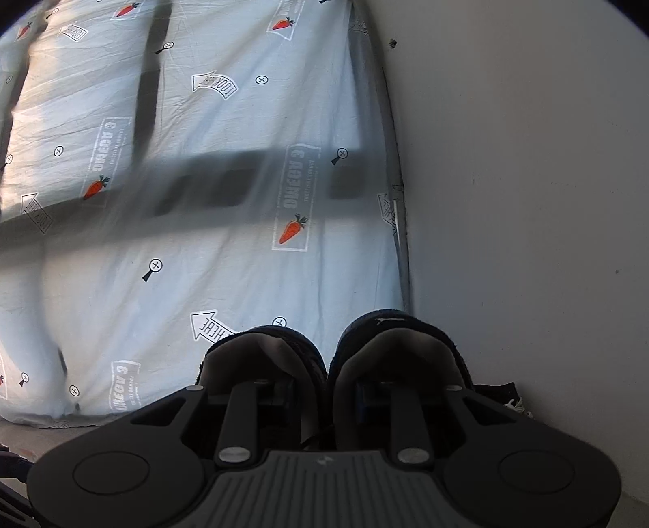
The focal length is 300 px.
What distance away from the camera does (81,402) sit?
50.4cm

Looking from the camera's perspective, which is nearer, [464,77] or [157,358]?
[464,77]

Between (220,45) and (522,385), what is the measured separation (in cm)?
99.4

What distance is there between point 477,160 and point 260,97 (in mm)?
497

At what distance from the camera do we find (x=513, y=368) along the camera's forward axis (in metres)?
0.430

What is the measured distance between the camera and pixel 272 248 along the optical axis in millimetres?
604

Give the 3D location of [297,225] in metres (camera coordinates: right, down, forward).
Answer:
(-0.056, -0.143, 0.618)

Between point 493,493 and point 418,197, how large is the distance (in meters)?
0.686

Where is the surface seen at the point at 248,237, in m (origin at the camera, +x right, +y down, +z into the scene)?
(-0.153, -0.114, 0.593)

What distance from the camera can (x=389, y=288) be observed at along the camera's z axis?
0.705 meters

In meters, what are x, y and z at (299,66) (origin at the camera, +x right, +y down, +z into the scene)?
(-0.063, -0.580, 0.612)

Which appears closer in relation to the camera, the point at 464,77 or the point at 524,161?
the point at 524,161

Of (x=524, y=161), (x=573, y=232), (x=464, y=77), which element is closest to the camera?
(x=573, y=232)

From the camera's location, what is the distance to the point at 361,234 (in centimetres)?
67.5

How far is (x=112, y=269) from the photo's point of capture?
0.519 meters

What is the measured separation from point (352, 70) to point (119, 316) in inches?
32.74

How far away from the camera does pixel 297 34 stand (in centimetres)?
60.4

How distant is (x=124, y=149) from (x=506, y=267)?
0.806 meters

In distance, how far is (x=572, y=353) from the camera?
1.020 feet

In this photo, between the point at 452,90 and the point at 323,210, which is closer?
the point at 452,90

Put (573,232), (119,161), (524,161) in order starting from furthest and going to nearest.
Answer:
1. (119,161)
2. (524,161)
3. (573,232)

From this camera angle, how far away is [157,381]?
55.7 centimetres

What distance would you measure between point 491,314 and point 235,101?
699 mm
